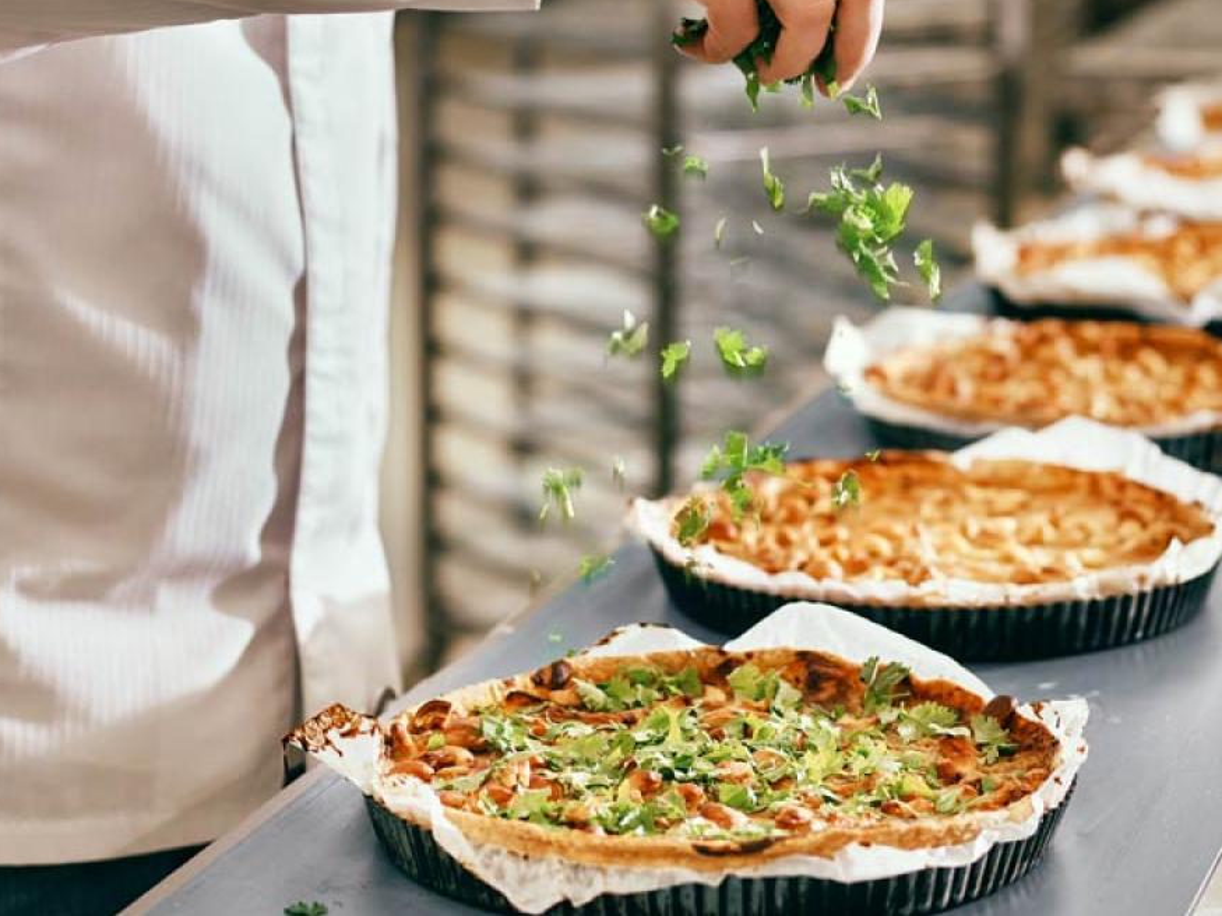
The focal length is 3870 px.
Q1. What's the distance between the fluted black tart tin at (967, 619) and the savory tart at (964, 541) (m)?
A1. around 0.12 m

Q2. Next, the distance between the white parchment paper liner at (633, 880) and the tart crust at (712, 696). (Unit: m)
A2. around 0.21 m

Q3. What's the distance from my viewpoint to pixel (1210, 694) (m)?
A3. around 1.71 m

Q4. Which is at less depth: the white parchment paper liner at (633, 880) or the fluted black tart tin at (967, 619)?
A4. the white parchment paper liner

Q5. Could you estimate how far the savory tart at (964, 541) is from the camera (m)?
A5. around 1.86 m

